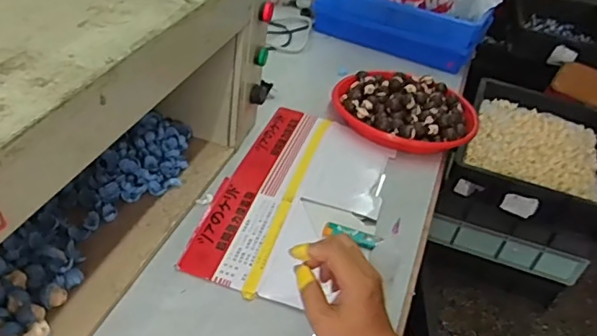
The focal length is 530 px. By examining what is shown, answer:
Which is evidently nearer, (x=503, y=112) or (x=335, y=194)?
(x=335, y=194)

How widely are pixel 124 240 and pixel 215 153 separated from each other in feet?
0.729

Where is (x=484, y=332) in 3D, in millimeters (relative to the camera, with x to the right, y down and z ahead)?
(529, 477, 1528)

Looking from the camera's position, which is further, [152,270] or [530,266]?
[530,266]

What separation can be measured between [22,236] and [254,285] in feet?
0.914

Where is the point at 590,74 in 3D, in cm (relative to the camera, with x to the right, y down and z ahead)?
(95.0, -29.5, 188.6)

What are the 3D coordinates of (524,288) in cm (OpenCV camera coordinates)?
(67.9, 37.0, 164.2)

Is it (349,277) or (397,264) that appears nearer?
(349,277)

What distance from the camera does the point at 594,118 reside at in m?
1.709

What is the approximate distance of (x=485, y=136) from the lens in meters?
1.615

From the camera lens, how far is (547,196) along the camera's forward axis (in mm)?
1326

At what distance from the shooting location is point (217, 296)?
0.604 meters

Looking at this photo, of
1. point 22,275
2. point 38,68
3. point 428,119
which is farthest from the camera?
point 428,119

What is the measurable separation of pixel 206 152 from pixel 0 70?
406mm

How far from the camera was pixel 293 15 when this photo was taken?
130.7 cm

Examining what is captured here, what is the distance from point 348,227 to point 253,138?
0.236 m

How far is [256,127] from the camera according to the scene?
0.883 metres

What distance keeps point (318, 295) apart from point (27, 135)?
0.297 m

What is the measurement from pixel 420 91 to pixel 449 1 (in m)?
0.269

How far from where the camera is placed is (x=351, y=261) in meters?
0.496

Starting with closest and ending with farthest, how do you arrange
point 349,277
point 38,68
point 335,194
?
point 38,68 → point 349,277 → point 335,194

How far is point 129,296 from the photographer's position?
57.6 cm

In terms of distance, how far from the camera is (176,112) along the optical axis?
0.828 meters
